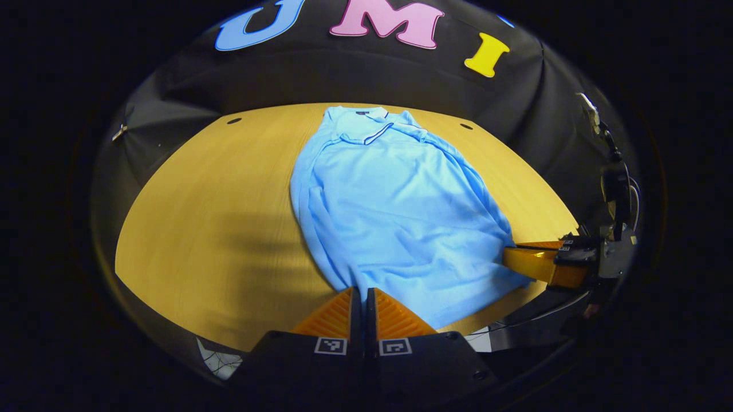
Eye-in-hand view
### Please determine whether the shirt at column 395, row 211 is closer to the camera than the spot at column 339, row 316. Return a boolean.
false

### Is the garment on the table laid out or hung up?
Laid out on the table

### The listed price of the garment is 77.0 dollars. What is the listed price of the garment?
77.0 dollars

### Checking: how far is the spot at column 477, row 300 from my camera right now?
0.149 metres

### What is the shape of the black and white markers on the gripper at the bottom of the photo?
Square

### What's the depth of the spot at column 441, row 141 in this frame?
0.362 metres

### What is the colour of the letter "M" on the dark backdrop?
The letter "M" is pink.

